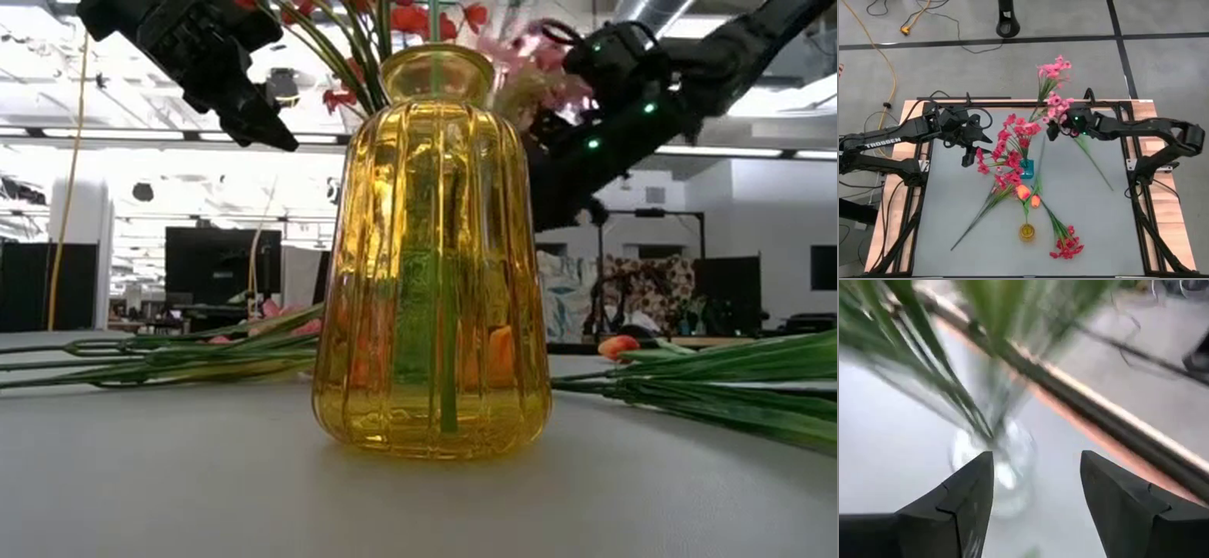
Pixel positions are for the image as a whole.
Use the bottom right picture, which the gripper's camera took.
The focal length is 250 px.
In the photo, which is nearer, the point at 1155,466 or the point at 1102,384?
the point at 1155,466

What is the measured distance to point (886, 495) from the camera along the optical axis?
26.2cm

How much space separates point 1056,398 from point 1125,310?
2.314 m

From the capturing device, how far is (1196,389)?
1.554m

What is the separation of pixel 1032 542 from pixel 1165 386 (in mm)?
1660

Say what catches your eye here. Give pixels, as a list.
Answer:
- vase (995, 465)

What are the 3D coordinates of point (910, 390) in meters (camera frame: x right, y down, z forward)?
(-0.171, -0.042, 0.367)

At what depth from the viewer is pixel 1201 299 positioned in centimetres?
229.3

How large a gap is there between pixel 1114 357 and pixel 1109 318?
0.562 m

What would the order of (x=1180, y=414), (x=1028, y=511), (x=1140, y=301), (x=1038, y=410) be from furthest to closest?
(x=1140, y=301)
(x=1180, y=414)
(x=1038, y=410)
(x=1028, y=511)

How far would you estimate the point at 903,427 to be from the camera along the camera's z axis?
1.064ft

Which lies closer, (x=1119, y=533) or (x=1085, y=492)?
(x=1119, y=533)

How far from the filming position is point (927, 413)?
338 mm

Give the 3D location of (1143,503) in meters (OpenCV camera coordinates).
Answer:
(0.030, 0.021, 0.064)

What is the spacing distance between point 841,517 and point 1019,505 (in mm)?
223

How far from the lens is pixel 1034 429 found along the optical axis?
12.08 inches

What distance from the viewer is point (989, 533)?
0.755 ft

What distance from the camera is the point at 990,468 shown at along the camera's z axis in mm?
89
